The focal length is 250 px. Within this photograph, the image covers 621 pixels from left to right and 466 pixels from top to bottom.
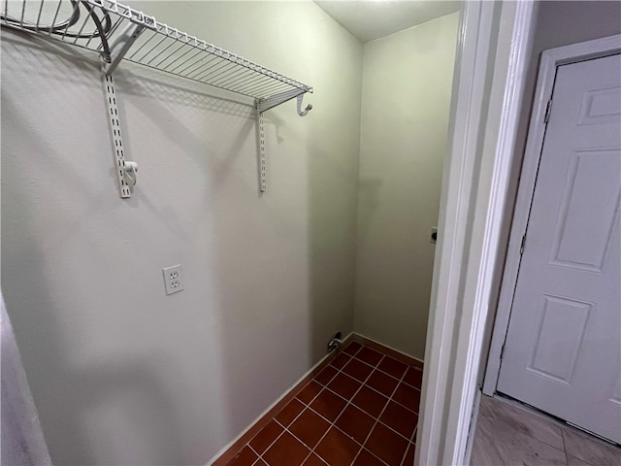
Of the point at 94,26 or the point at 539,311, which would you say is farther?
the point at 539,311

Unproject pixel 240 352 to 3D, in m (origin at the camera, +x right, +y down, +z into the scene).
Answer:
(-0.36, 0.62, 1.29)

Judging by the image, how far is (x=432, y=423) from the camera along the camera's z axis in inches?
29.2

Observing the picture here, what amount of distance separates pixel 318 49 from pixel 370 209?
1.09 meters

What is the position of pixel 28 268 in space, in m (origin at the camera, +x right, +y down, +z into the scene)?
(-0.77, 0.10, 0.69)

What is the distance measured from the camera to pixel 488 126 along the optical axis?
1.76 ft

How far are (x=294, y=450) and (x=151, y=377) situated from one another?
0.89m

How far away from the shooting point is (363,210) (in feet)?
6.54

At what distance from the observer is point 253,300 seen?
131cm

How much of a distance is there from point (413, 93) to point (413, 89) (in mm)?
23

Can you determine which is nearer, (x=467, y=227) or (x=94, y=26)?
(x=467, y=227)

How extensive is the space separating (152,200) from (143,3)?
1.99 feet

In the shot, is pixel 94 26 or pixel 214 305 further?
pixel 214 305

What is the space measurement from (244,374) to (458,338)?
111 centimetres

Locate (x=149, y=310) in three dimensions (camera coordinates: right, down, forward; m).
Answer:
(-0.60, 0.29, 0.94)

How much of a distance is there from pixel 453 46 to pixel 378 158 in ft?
2.45

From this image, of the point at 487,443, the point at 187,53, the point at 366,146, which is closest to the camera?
the point at 187,53

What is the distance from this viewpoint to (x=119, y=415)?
0.91m

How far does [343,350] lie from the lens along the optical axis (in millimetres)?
2141

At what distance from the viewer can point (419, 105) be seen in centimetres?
162

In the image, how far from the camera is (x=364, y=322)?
2.19m

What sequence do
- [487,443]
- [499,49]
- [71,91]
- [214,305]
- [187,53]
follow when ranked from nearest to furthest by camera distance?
[499,49] → [71,91] → [187,53] → [214,305] → [487,443]

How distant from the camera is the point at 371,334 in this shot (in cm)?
217
